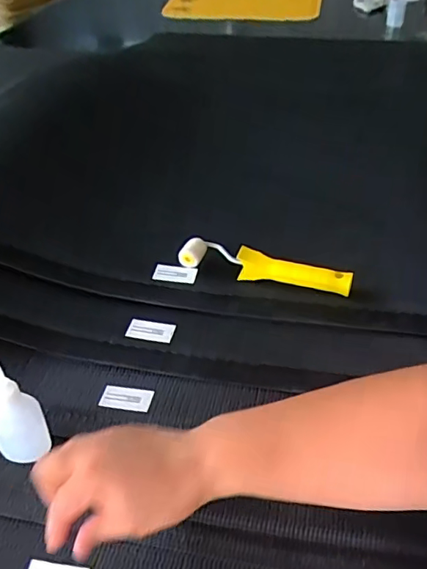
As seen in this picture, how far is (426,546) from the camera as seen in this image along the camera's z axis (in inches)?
15.00

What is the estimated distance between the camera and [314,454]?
0.363 metres

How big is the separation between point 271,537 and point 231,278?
296 mm

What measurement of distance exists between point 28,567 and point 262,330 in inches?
12.10

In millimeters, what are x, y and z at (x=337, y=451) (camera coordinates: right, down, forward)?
(91, 123, 362)

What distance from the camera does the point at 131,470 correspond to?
0.359m

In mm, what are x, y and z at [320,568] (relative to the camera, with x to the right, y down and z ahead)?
(85, 228, 388)

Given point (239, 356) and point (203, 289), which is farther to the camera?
point (203, 289)

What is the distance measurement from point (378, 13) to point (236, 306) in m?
1.503

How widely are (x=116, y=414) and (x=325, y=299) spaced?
0.852 feet

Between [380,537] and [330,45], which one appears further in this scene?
[330,45]

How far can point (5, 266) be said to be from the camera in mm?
614

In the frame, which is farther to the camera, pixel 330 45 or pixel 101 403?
pixel 330 45

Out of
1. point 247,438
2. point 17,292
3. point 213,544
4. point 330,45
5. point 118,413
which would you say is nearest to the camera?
point 247,438

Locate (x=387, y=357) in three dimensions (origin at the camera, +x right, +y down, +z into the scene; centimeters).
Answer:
(18.0, 7.6, 51.1)

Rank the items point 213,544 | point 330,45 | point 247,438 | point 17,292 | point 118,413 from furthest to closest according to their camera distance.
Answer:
point 330,45 → point 17,292 → point 118,413 → point 213,544 → point 247,438

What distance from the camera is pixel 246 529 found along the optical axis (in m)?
0.422

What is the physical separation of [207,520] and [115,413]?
5.61 inches

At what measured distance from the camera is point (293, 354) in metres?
0.528

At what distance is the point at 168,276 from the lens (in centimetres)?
62.9

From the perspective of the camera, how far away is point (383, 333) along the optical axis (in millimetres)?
536

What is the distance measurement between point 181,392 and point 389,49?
1.360 metres

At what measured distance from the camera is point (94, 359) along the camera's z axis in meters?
0.551
